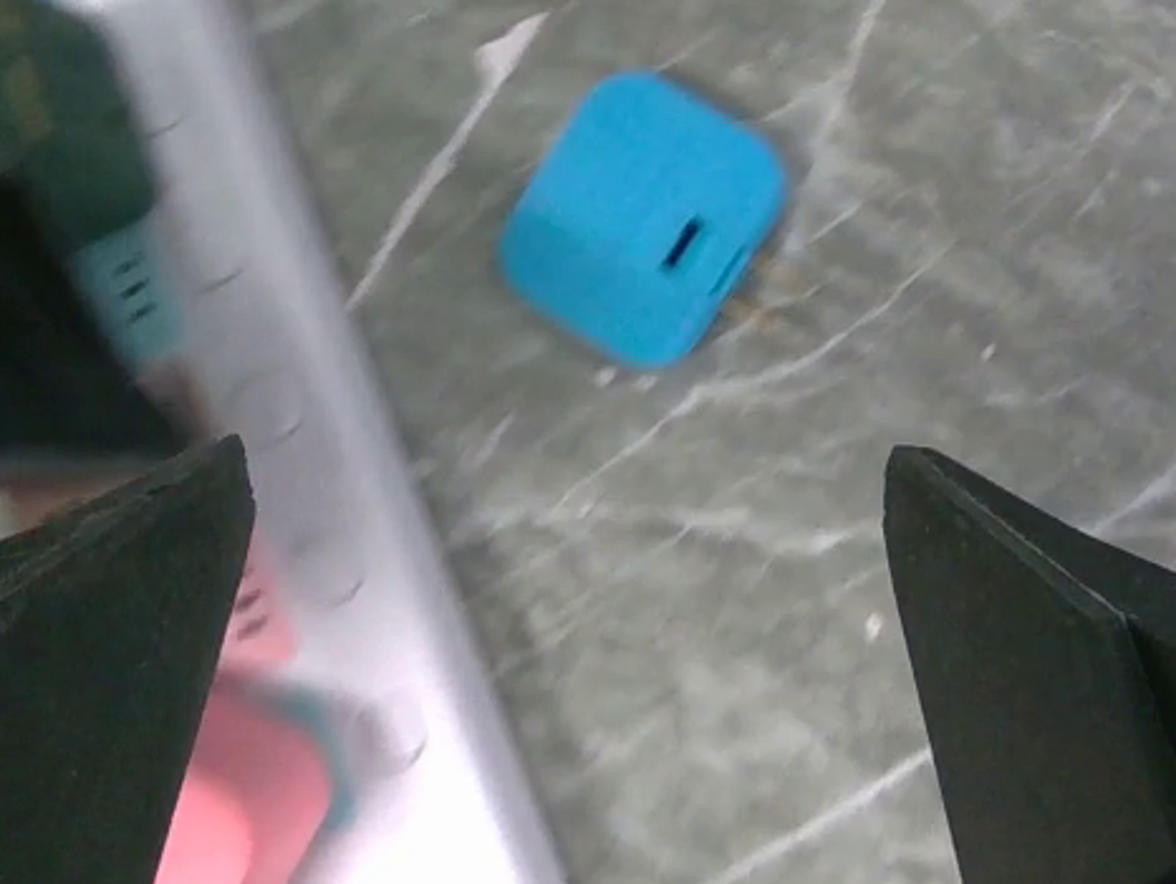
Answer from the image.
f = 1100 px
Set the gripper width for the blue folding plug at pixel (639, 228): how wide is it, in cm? ~5.7 cm
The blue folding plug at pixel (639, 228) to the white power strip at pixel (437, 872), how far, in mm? ~162 mm
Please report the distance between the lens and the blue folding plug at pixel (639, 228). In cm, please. ~27.4 cm
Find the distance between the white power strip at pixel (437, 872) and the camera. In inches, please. ~10.2 in
